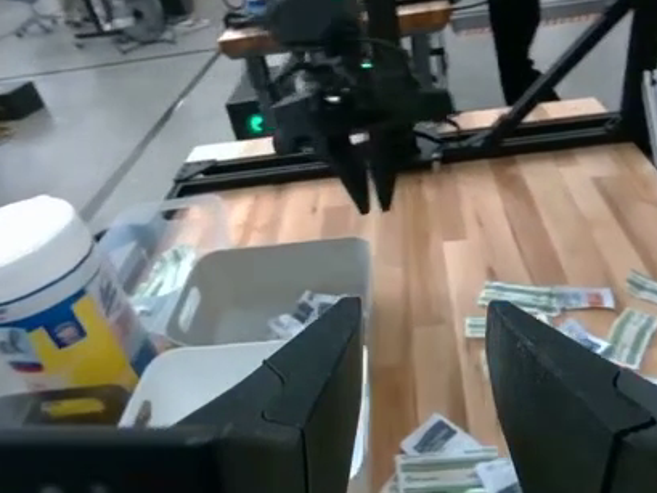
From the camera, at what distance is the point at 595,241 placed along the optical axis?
1.938ft

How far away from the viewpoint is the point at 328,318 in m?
0.095

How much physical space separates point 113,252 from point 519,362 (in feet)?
2.364

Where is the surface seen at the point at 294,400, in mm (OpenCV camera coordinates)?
(-4, 19, 66)

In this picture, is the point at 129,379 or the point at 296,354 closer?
the point at 296,354

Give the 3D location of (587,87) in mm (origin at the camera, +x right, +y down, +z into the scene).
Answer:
(1359, -838, 2584)

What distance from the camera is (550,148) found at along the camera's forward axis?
0.772 m

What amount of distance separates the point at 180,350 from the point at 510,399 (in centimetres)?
41.9

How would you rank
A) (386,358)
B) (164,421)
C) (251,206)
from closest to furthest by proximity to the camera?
(164,421) < (386,358) < (251,206)

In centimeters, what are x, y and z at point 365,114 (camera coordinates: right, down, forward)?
(3.3, -11.6, 45.5)

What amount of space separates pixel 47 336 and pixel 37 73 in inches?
217.33

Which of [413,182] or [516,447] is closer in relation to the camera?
[516,447]

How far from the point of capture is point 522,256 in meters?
0.598

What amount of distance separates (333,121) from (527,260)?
0.974ft

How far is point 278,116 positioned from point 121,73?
4.797 metres

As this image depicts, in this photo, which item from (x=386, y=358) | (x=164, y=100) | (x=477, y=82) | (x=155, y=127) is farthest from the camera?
(x=164, y=100)

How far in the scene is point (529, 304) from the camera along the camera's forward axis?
1.750 feet

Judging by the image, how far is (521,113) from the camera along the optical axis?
0.749 meters

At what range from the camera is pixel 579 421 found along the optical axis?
2.55 inches

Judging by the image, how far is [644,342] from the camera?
0.460 meters

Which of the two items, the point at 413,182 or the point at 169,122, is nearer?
the point at 413,182

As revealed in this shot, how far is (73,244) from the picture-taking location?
1.428ft

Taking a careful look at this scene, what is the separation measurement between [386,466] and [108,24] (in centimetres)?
602.7
